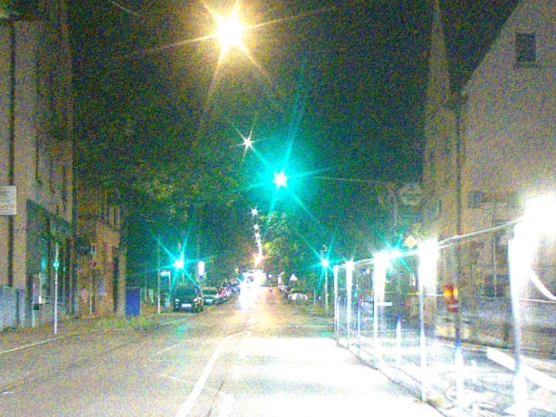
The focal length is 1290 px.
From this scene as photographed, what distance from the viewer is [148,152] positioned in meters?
47.0

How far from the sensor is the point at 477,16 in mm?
47727

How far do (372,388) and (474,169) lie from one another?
24277 mm

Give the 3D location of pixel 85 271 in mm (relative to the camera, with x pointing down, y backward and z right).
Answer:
(3107, -66793, -9939)

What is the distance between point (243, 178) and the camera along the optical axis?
47909 mm

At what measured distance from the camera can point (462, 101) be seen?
43.7 meters

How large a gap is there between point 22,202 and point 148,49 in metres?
6.71

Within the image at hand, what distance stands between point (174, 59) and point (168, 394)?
28.5m

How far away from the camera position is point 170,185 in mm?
47034

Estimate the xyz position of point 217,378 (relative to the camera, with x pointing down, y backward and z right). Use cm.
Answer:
(264, -2096, -98)

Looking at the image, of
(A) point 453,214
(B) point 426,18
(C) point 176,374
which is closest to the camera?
(C) point 176,374

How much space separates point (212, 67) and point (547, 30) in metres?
11.9

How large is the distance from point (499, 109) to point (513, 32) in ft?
8.29

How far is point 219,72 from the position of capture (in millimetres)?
49818

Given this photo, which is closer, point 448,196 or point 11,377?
point 11,377

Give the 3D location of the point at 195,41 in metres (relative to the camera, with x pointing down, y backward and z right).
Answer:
(-5.60, -45.85, -2.92)

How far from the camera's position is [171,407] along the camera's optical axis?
1638 cm

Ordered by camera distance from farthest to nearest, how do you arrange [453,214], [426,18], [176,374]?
[426,18], [453,214], [176,374]

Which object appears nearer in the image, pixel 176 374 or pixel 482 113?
pixel 176 374

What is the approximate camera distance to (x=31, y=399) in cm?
1784

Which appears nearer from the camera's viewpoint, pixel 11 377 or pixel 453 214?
pixel 11 377

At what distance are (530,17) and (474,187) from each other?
5727 millimetres

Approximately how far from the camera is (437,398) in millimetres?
17752
